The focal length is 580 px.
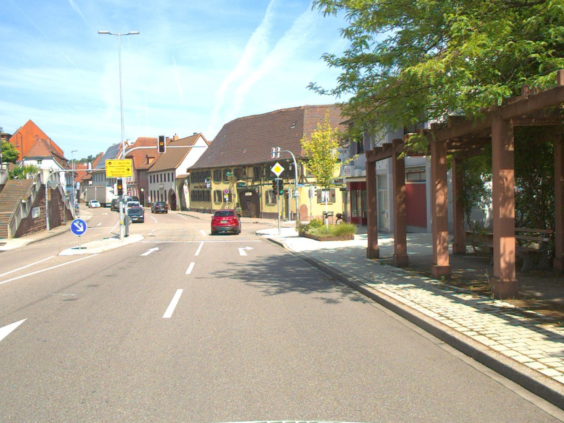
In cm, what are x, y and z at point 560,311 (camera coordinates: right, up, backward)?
(372, -127, -780)

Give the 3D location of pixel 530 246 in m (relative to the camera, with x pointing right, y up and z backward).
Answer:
(5.57, -0.74, -13.07)

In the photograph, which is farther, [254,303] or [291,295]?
[291,295]

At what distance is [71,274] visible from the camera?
14002 mm

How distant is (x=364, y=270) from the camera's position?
13.7 meters

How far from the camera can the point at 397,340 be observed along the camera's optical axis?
7.07 metres

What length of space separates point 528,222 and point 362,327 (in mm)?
7662

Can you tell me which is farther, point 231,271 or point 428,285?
point 231,271

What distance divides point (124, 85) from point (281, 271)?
25203 millimetres

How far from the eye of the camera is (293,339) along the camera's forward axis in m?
7.07

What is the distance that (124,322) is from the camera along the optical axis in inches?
313

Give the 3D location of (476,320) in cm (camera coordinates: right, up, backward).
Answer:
(252, -135, -756)

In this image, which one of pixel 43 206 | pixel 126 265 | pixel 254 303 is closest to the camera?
pixel 254 303

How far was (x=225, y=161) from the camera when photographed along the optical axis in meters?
73.1

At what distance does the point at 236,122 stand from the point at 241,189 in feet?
34.8

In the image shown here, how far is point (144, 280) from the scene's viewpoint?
12834 mm

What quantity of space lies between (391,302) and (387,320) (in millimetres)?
1117

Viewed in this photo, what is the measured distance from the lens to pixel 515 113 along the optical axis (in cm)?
855

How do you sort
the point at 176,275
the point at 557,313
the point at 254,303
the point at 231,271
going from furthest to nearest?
the point at 231,271 → the point at 176,275 → the point at 254,303 → the point at 557,313

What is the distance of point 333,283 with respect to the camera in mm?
12403

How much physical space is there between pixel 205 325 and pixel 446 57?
5.03m

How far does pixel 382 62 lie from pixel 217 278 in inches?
237

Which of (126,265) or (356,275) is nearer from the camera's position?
(356,275)
